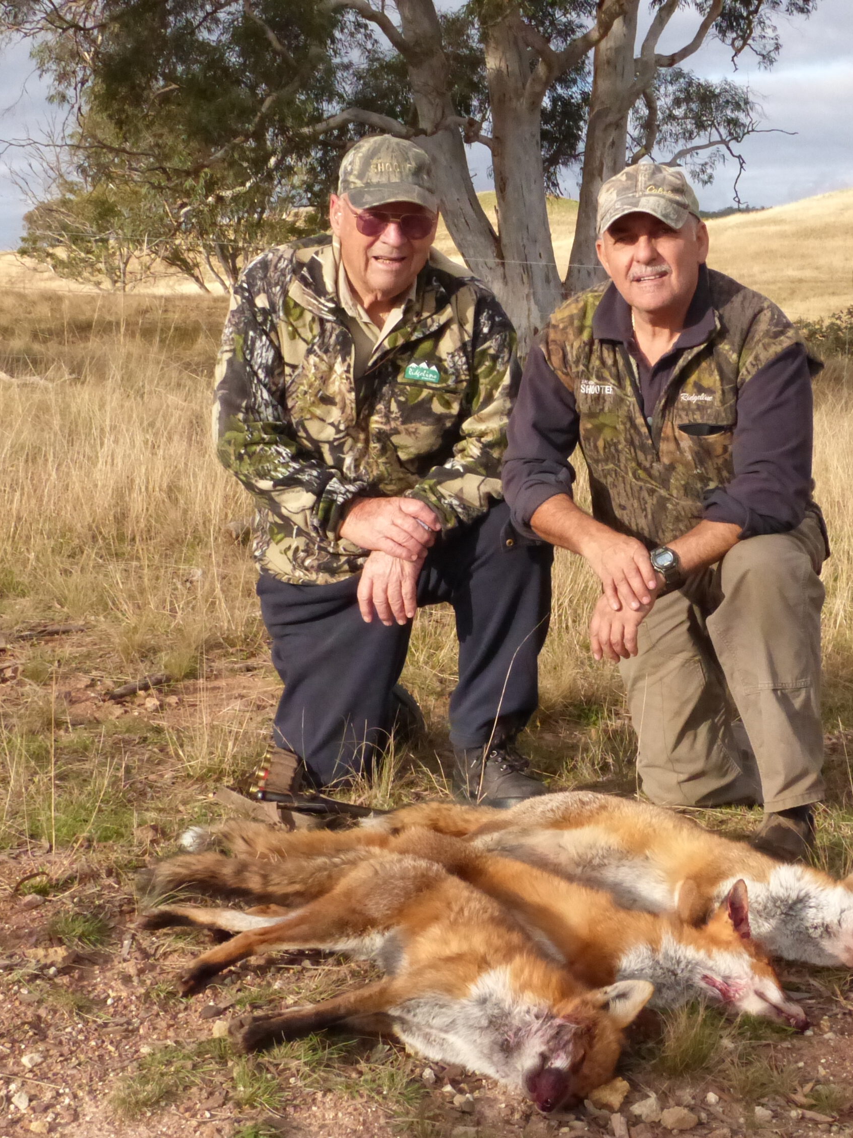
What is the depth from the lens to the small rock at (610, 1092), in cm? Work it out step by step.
Edges: (588, 1105), (629, 1084)
True size parallel to the image plane ≈ 10.6 cm
Apparent size = √((629 - 588)² + (1105 - 1084)²) = 46 px
Focal length ≈ 1290 px
Distance = focal length · true size / apparent size = 1290 · 10.6 / 46 = 297.3 cm
